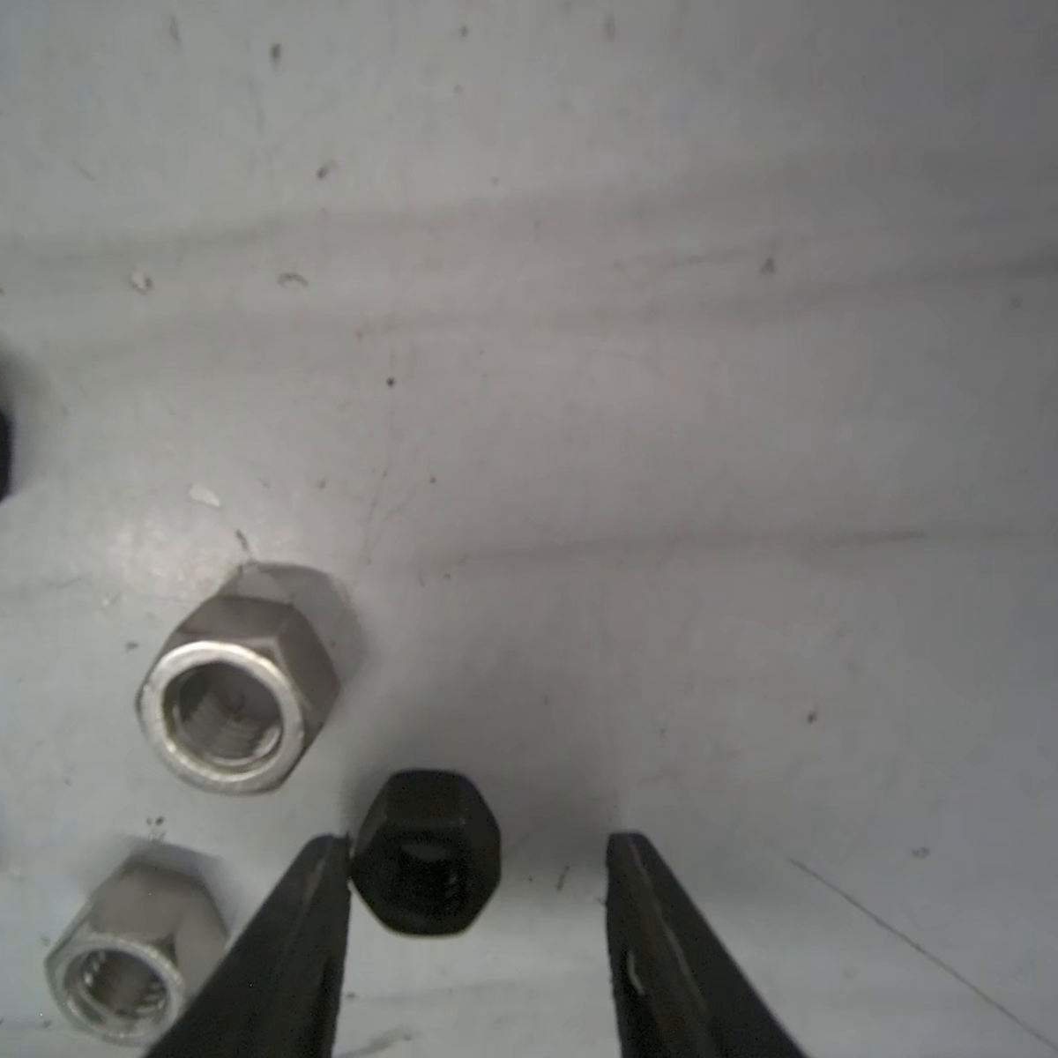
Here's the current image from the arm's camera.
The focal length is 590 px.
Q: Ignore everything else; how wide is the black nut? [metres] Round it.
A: 0.02 m
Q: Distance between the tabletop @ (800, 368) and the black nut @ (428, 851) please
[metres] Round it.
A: 0.08 m
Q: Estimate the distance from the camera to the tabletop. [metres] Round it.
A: 0.08 m
